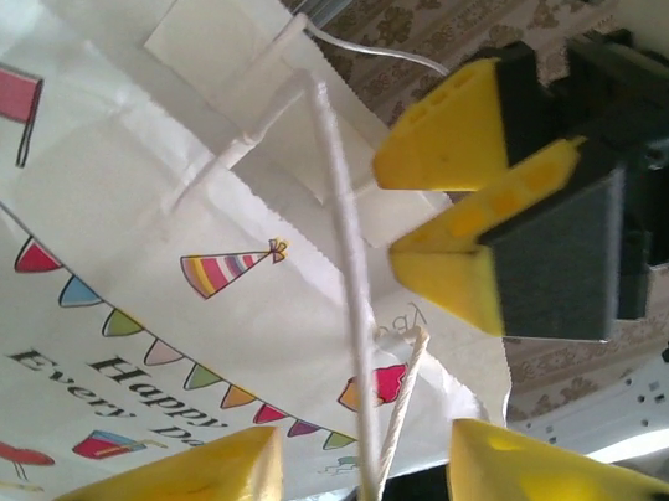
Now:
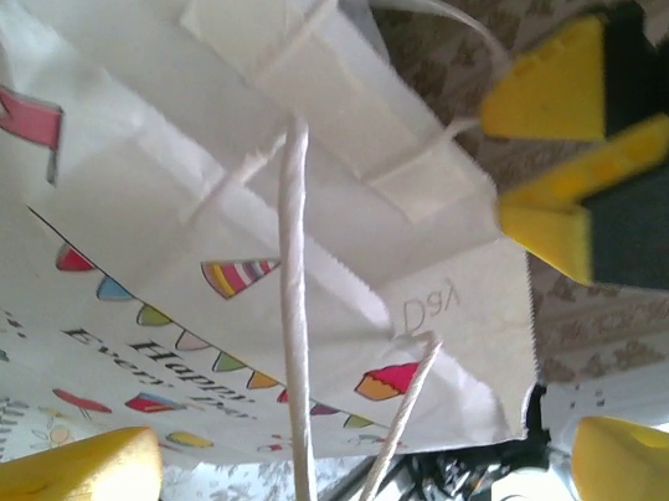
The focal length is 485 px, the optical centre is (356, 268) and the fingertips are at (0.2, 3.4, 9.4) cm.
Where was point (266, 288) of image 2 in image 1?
[249, 284]
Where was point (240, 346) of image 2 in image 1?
[217, 355]
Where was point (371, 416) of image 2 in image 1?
[353, 432]
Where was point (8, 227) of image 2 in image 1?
out of view
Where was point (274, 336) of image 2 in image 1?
[256, 340]
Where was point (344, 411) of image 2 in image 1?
[325, 428]
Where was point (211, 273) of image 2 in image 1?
[191, 268]
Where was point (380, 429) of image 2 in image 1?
[362, 448]
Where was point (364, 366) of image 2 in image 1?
[348, 371]
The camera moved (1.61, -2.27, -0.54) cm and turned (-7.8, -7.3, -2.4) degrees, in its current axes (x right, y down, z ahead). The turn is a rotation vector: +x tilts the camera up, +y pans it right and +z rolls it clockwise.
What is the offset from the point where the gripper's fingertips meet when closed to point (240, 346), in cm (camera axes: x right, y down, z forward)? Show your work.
Same point in image 1: (217, 355)
Lens distortion: small
Corrected for the turn = (217, 355) rotated by (7.8, 7.3, 2.4) degrees = (281, 282)
Shift in y = 282 - 346 = -64 px
Pixels from centre = 282 - 268 = 14 px
Depth = (focal length * move down - pixels from centre * move ahead) / shift = (485 * (-2.27) - 14 * (-0.54)) / (-64) = (-1100.95 - (-7.56)) / (-64) = -1093.39 / (-64) = 17.1 cm
Right of the camera = (x - centre x) * depth / focal length = (240 - 356) * 17.1 / 485 = -4.1 cm
Down from the camera = (y - centre y) * depth / focal length = (346 - 268) * 17.1 / 485 = 2.8 cm
Offset = (right, down, depth) - fingertips = (-4.1, 2.8, 17.1) - (0.2, 3.4, 9.4) = (-4.3, -0.6, 7.7) cm
Between the fingers? no
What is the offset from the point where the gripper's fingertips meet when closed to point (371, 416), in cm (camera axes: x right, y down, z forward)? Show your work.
Same point in image 1: (353, 432)
Lens distortion: small
Corrected for the turn = (353, 432) rotated by (7.8, 7.3, 2.4) degrees = (409, 363)
Shift in y = 363 - 416 = -53 px
Pixels from centre = 363 - 268 = 95 px
Depth = (focal length * move down - pixels from centre * move ahead) / shift = (485 * (-2.27) - 95 * (-0.54)) / (-53) = (-1100.95 - (-51.3)) / (-53) = -1049.65 / (-53) = 19.8 cm
Right of the camera = (x - centre x) * depth / focal length = (371 - 356) * 19.8 / 485 = 0.6 cm
Down from the camera = (y - centre y) * depth / focal length = (416 - 268) * 19.8 / 485 = 6.0 cm
Offset = (right, down, depth) - fingertips = (0.6, 6.0, 19.8) - (0.2, 3.4, 9.4) = (0.4, 2.6, 10.4) cm
Between the fingers? no
